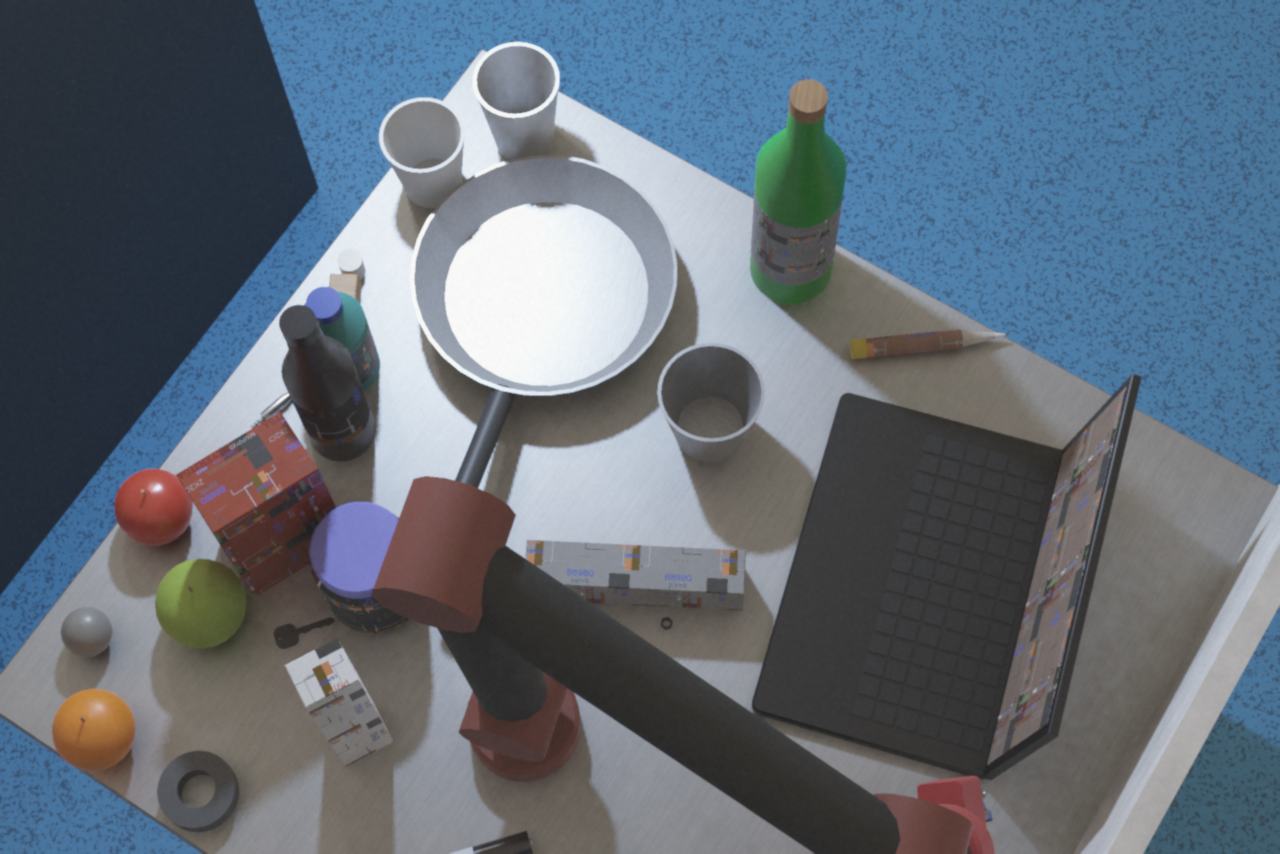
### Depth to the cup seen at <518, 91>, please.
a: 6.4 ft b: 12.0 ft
a

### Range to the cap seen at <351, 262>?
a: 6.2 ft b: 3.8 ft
a

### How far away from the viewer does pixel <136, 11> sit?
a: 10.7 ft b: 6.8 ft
b

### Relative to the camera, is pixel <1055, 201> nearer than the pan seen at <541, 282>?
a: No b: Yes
a

